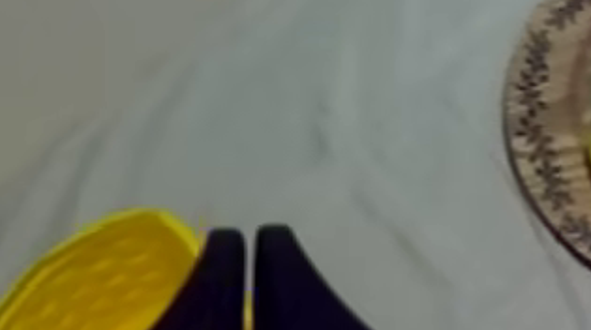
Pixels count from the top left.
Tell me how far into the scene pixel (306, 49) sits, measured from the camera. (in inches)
25.9 inches
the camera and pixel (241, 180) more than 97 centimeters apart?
nope
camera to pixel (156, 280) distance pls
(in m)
0.546 meters
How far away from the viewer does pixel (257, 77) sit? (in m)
0.659 meters
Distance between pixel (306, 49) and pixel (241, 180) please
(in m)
0.140 meters
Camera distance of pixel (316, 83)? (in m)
0.635 meters
